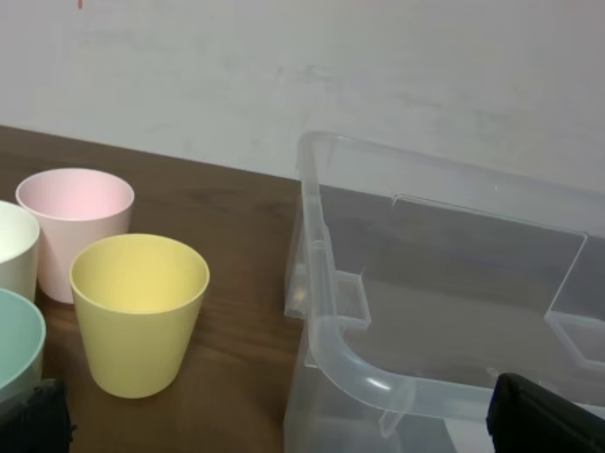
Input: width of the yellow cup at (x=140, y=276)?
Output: ~7.1 cm
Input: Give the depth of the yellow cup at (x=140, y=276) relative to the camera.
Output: ~29.3 cm
